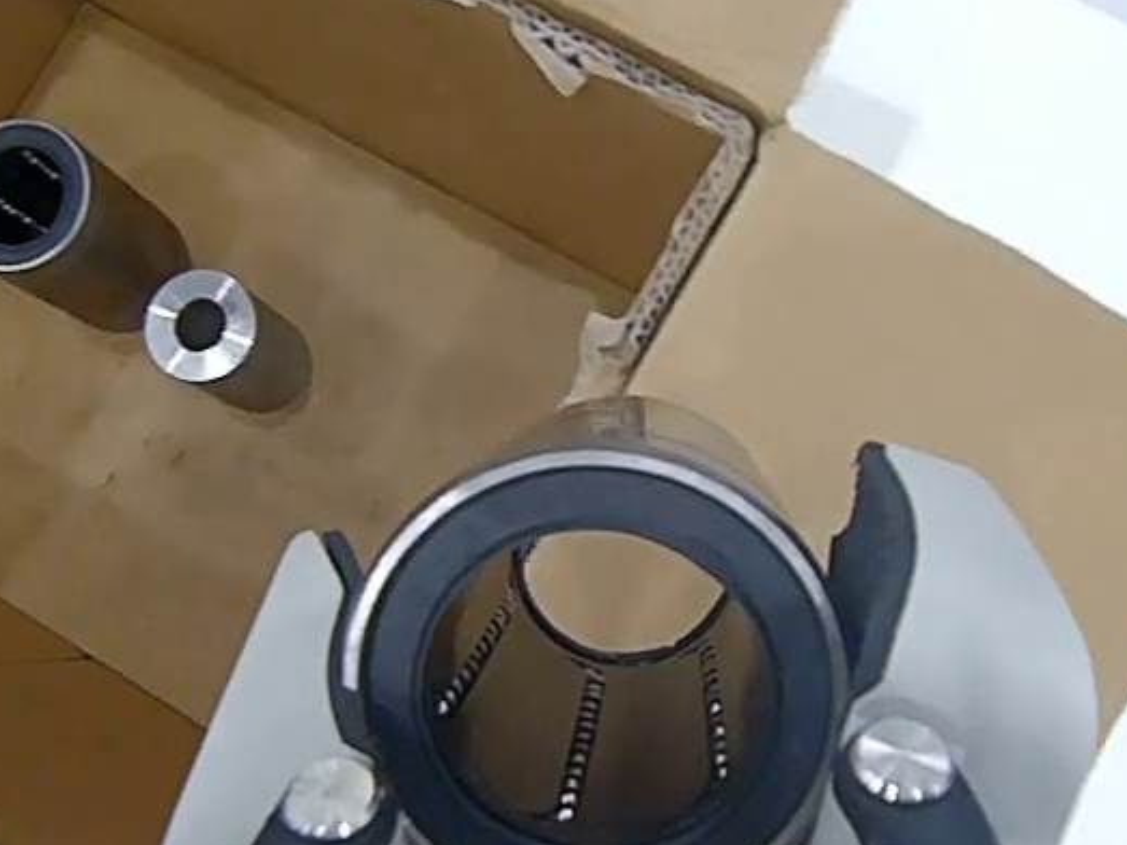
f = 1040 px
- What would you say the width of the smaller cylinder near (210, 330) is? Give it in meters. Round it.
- Somewhere near 0.03 m.
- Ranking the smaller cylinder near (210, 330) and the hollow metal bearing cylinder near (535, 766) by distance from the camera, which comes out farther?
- The smaller cylinder, by depth.
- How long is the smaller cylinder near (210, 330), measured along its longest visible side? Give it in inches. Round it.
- 2 in or so.
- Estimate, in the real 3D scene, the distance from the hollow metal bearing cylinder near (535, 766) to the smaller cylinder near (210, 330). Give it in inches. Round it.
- Around 11 in, point to point.
